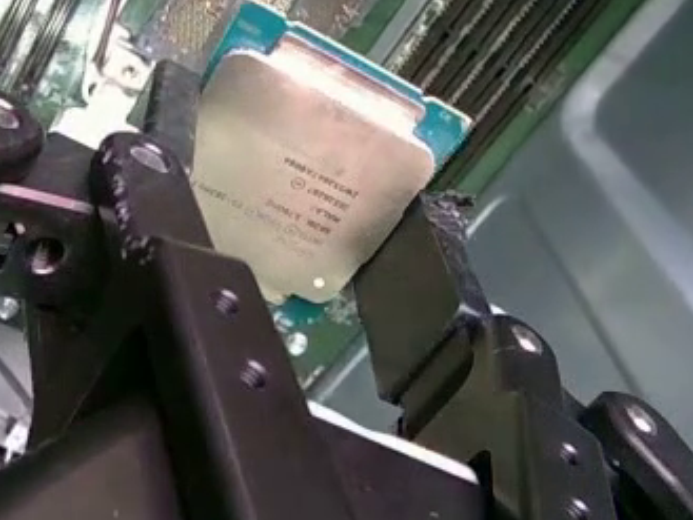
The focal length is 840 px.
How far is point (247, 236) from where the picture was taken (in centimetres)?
15.1

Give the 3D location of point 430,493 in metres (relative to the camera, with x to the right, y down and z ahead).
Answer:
(0.009, 0.024, 0.090)

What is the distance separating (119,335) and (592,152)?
17.9 cm

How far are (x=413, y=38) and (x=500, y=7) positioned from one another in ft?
0.080

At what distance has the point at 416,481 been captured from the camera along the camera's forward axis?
0.090 m

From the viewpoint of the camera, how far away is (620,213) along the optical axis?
21.8 centimetres

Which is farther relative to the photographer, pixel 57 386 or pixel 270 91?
pixel 270 91

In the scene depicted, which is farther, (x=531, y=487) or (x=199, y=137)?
(x=199, y=137)

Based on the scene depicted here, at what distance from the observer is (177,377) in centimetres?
7.6

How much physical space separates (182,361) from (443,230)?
0.259 ft

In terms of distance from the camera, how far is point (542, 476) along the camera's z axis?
0.092m

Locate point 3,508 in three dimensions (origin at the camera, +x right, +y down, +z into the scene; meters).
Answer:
(-0.025, 0.018, 0.060)

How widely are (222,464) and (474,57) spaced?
192 millimetres

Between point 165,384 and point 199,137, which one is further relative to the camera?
point 199,137

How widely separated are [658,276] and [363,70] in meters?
0.096

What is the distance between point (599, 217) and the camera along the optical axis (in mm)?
223

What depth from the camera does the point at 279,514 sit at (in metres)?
0.065

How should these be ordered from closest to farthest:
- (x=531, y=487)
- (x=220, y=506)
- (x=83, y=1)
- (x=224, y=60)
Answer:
(x=220, y=506) → (x=531, y=487) → (x=224, y=60) → (x=83, y=1)

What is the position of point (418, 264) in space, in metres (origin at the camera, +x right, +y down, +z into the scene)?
(0.012, 0.001, 0.144)

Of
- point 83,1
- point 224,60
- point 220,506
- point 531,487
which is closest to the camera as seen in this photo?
point 220,506

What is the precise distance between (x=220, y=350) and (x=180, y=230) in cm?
2.4

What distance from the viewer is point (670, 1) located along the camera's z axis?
23.8 centimetres

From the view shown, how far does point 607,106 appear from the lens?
0.244m
